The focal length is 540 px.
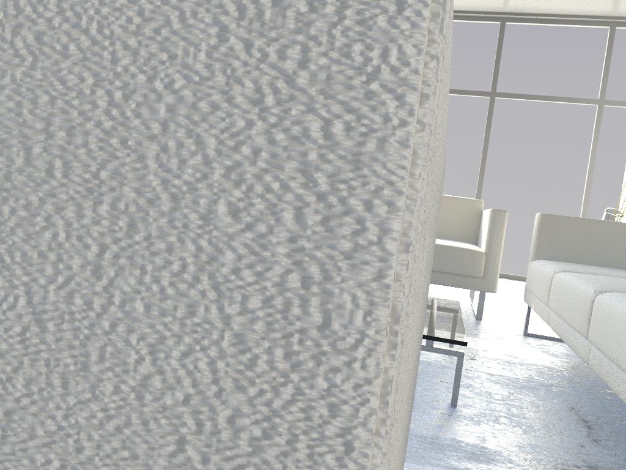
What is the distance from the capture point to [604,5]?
4.68m

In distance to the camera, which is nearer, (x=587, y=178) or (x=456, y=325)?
(x=456, y=325)

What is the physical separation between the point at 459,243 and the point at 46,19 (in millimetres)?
2940

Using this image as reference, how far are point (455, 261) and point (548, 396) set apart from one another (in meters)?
1.23

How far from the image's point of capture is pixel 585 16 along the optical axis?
495 centimetres

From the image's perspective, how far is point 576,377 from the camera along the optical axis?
1.94m

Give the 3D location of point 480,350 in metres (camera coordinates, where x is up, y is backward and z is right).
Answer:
(-0.46, -2.18, 0.67)

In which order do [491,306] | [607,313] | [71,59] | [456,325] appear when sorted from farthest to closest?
1. [491,306]
2. [456,325]
3. [607,313]
4. [71,59]

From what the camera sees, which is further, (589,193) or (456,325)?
(589,193)

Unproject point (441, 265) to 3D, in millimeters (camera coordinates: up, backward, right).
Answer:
(-164, -2871, 678)

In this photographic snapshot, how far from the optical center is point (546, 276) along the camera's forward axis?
212 centimetres

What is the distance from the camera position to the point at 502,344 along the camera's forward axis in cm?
234

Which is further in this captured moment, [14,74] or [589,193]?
[589,193]

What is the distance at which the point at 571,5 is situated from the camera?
15.6 feet

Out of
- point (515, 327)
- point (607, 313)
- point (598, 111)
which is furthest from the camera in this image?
point (598, 111)

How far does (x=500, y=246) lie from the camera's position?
111 inches

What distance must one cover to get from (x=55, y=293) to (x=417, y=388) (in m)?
1.54

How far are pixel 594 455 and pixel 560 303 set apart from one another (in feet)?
2.08

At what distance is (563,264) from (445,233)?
125cm

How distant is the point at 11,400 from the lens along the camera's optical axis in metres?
0.19

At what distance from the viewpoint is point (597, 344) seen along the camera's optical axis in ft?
4.49

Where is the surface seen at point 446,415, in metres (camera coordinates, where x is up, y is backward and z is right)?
(-0.47, -1.41, 0.35)

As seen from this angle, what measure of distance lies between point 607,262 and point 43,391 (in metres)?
2.73
